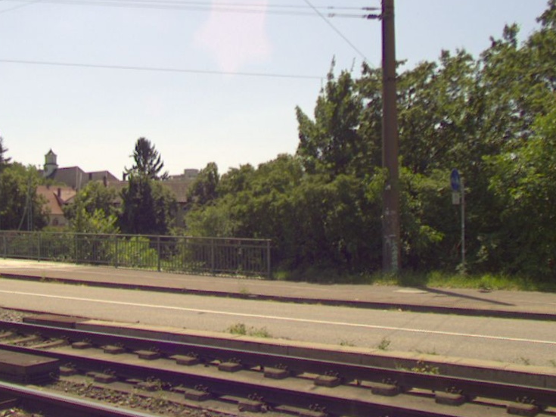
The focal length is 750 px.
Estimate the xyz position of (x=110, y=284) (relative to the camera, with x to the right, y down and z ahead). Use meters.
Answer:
(-4.90, 2.15, 21.52)

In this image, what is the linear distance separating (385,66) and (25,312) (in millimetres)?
17812

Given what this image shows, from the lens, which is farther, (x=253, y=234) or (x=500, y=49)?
(x=500, y=49)

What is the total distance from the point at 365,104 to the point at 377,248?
6.59 m

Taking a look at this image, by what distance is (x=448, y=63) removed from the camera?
90.5ft

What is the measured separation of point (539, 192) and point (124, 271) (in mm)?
13122

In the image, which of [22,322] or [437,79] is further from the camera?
[437,79]

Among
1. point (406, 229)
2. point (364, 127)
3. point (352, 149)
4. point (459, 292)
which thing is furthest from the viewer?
point (364, 127)

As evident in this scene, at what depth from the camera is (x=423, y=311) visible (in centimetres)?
1552

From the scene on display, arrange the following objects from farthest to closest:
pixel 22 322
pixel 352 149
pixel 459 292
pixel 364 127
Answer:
pixel 364 127 > pixel 352 149 > pixel 459 292 > pixel 22 322

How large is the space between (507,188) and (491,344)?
12.1 meters

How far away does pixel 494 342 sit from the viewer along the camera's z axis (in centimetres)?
1132

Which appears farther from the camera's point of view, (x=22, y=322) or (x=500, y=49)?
(x=500, y=49)

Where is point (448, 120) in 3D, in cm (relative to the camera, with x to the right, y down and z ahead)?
(534, -274, 2551)

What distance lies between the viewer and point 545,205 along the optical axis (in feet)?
71.5

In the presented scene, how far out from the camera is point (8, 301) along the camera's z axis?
1604 cm

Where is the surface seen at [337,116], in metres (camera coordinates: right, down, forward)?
(1.86, -2.97, 25.76)

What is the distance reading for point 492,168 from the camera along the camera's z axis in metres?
23.3

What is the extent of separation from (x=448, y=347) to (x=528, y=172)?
41.5ft

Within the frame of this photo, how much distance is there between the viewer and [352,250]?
2387 cm

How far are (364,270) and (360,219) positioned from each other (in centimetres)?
191

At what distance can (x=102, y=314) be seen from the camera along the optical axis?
1383 centimetres

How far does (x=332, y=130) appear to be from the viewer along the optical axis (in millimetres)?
25732
